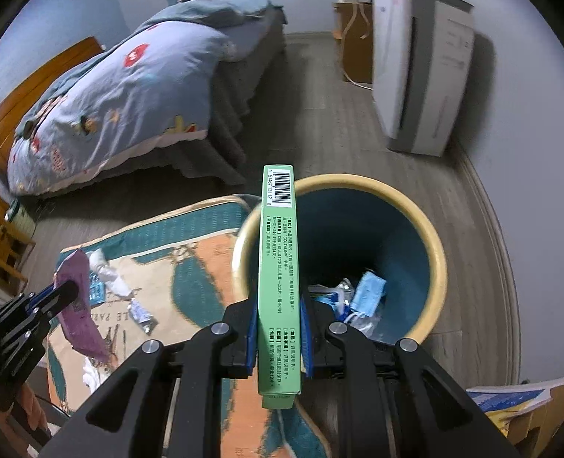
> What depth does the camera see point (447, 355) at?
Around 35.3 centimetres.
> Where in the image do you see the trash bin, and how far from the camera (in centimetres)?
(434, 248), 23.3 centimetres
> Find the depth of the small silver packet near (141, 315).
Around 25.9 centimetres.
